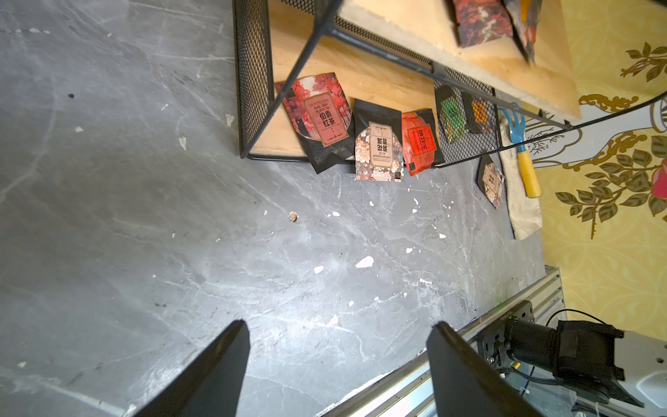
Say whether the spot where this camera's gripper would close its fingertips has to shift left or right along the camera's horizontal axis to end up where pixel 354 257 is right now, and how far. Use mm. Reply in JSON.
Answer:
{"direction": "right", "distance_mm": 23}

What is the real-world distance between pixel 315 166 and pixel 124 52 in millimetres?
171

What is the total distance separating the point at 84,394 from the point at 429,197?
389 millimetres

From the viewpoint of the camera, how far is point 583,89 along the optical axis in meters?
0.548

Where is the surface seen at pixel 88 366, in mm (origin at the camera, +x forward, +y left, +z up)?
(152, 162, -100)

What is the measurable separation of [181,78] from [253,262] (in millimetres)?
160

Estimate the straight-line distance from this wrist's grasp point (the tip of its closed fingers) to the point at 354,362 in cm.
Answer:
20.0

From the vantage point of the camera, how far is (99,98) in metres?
0.169

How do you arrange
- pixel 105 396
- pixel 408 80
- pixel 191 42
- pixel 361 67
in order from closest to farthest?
pixel 105 396
pixel 191 42
pixel 361 67
pixel 408 80

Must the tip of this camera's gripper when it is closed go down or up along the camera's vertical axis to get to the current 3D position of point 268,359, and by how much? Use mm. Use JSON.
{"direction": "down", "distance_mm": 83}

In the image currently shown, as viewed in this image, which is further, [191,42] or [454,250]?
[454,250]

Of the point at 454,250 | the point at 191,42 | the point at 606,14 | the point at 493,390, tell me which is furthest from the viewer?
the point at 606,14

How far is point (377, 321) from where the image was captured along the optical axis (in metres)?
0.280

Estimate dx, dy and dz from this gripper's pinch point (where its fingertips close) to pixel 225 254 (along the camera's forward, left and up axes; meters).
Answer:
(0.106, 0.095, 0.008)

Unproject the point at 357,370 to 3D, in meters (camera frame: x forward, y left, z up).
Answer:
(0.258, -0.025, -0.175)

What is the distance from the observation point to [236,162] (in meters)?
0.214

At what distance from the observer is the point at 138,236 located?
172 millimetres

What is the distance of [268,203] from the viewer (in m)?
0.225

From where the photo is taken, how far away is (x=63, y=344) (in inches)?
5.80

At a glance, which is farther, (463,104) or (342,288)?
(463,104)

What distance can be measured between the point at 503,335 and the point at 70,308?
1.805 feet

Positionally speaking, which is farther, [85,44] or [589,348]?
[589,348]

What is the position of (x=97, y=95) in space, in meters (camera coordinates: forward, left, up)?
(0.168, 0.172, 0.072)

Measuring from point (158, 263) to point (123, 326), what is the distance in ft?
0.140

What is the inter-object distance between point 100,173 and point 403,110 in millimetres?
320

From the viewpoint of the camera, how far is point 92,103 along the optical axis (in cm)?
16.6

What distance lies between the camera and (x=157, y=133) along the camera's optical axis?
0.606 feet
